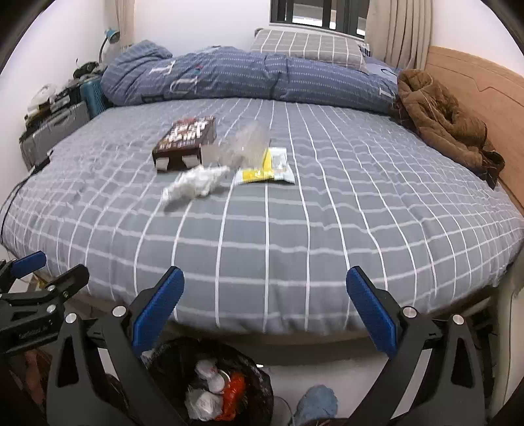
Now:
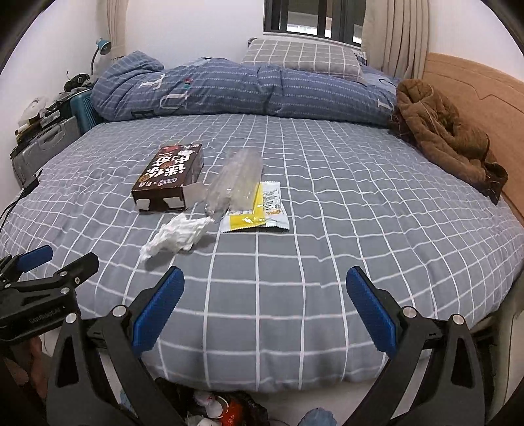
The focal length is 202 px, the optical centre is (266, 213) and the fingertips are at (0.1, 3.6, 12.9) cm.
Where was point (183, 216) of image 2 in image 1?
[201, 168]
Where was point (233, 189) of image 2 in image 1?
[245, 148]
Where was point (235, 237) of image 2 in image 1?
[247, 188]
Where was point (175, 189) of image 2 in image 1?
[193, 149]
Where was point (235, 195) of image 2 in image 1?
[247, 154]
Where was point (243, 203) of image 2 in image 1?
[254, 162]
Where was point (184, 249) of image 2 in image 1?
[202, 195]
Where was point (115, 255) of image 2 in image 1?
[134, 206]
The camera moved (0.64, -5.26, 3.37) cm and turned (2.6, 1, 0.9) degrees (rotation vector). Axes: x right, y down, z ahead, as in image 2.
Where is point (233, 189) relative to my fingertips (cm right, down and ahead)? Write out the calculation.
Same point in image 1: (245, 148)
Lens distortion: small
Corrected for the turn = (245, 148) rotated by (-2.6, -1, -0.9) degrees = (241, 158)
Parallax in y = 158 - 189 = -31 px
Pixels from centre = 158 - 213 = -55 px
Depth = (focal length × move down - pixels from centre × move ahead) / parallax = (202 × (-5.26) - (-55) × 3.37) / (-31) = (-1062.52 - (-185.35)) / (-31) = -877.17 / (-31) = 28.3 cm
Right of the camera ≈ -4.7 cm
Down from the camera ≈ -3.5 cm
From the fingertips = (right, down, depth) - fingertips = (-4.7, -3.5, 28.3) - (0.1, 3.6, 12.9) = (-4.8, -7.1, 15.4) cm
Would closing now pinch that exact spot? no
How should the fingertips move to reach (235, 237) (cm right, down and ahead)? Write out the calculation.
Same point in image 1: (247, 188)
Lens distortion: small
Corrected for the turn = (247, 188) rotated by (-2.6, -1, -0.9) degrees = (243, 198)
Parallax in y = 198 - 237 = -39 px
Pixels from centre = 198 - 213 = -15 px
Depth = (focal length × move down - pixels from centre × move ahead) / parallax = (202 × (-5.26) - (-15) × 3.37) / (-39) = (-1062.52 - (-50.55)) / (-39) = -1011.97 / (-39) = 25.9 cm
Right of the camera = (x - centre x) × depth / focal length = (235 - 266) × 25.9 / 202 = -4.0 cm
Down from the camera = (y - centre y) × depth / focal length = (237 - 213) × 25.9 / 202 = 3.1 cm
From the fingertips = (right, down, depth) - fingertips = (-4.0, 3.1, 25.9) - (0.1, 3.6, 12.9) = (-4.1, -0.5, 13.0) cm
Would closing now pinch that exact spot? no
